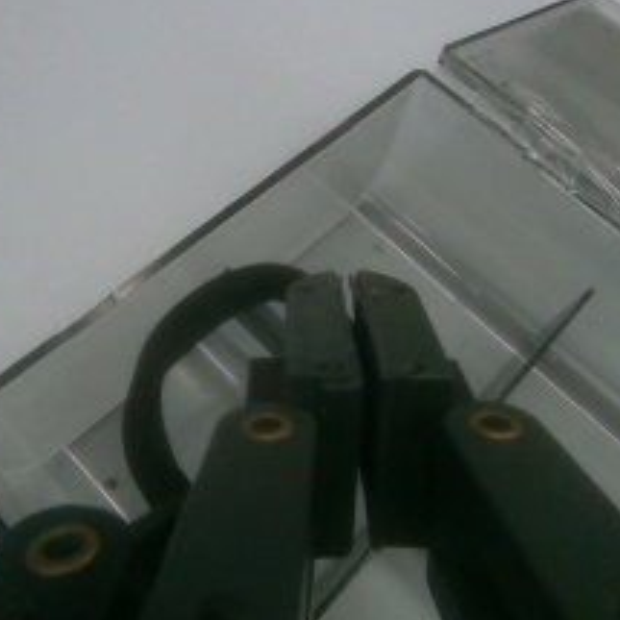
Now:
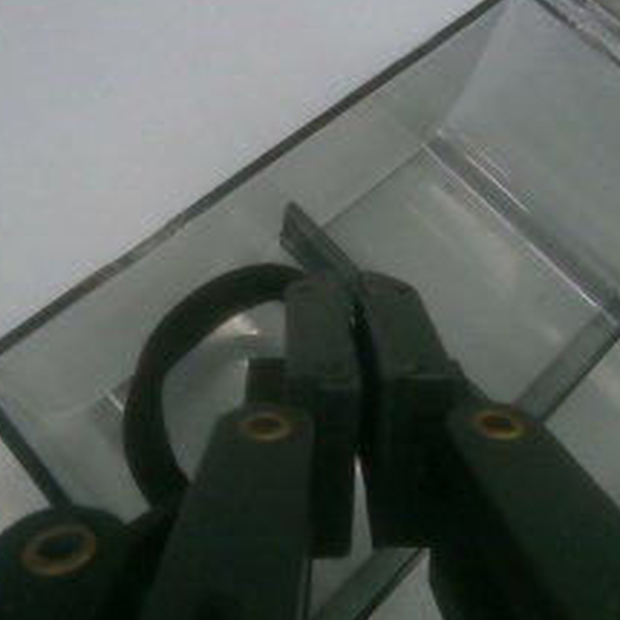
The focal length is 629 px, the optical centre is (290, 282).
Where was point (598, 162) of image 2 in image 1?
[502, 222]
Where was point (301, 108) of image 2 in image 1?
[242, 177]
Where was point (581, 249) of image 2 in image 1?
[496, 297]
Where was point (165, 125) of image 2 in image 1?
[118, 196]
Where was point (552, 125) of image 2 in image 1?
[462, 189]
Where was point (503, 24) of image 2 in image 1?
[411, 105]
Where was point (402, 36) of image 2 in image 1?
[333, 109]
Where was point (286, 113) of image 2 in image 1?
[229, 183]
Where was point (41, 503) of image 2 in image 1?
hidden
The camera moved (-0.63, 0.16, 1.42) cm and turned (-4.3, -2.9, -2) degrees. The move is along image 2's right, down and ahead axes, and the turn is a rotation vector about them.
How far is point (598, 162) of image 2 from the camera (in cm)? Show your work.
Match in image 1: (502, 222)
Lens distortion: small
With the camera's turn undone = (502, 222) rotated by (4.3, 2.9, 2) degrees = (543, 181)
Disparity in x = 543 - 598 = -55 px
Pixels from centre = 543 - 290 = 253 px
Depth = (focal length * move right - pixels from centre * move ahead) / disparity = (629 * (-0.63) - 253 * 1.42) / (-55) = (-396.27 - 359.26) / (-55) = -755.53 / (-55) = 13.7 cm
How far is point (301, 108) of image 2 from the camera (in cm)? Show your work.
Match in image 1: (242, 177)
Lens distortion: small
With the camera's turn undone = (242, 177) rotated by (4.3, 2.9, 2) degrees = (278, 127)
Disparity in x = 278 - 301 = -23 px
Pixels from centre = 278 - 290 = -12 px
Depth = (focal length * move right - pixels from centre * move ahead) / disparity = (629 * (-0.63) - (-12) * 1.42) / (-23) = (-396.27 - (-17.04)) / (-23) = -379.23 / (-23) = 16.5 cm
